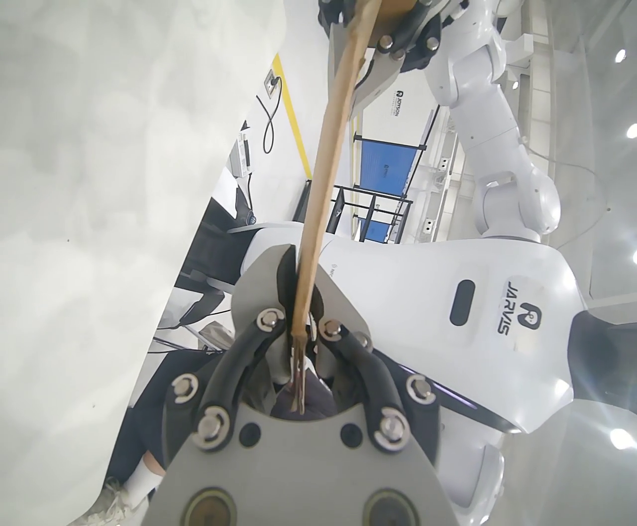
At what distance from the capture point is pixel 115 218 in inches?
10.91

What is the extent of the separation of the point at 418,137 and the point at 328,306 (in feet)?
13.826

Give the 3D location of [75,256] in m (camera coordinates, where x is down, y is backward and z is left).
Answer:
(-0.011, -0.245, 0.248)

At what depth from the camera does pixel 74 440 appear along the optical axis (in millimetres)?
282

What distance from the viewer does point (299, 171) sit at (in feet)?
7.454

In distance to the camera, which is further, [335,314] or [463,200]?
[463,200]

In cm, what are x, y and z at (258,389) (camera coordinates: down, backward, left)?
(4.2, -8.1, 1.6)

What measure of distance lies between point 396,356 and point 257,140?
1529 mm

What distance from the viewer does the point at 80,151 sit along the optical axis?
22.2 centimetres

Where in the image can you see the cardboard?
(319, 190)

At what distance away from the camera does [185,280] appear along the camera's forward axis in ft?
2.708

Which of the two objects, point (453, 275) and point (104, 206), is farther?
point (453, 275)

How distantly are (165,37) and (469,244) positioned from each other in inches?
20.22

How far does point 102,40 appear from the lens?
8.07 inches

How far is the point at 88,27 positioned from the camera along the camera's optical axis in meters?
0.189

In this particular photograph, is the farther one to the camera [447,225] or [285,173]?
[447,225]

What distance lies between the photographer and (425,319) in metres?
0.362

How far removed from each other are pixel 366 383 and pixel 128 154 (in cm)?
34.6
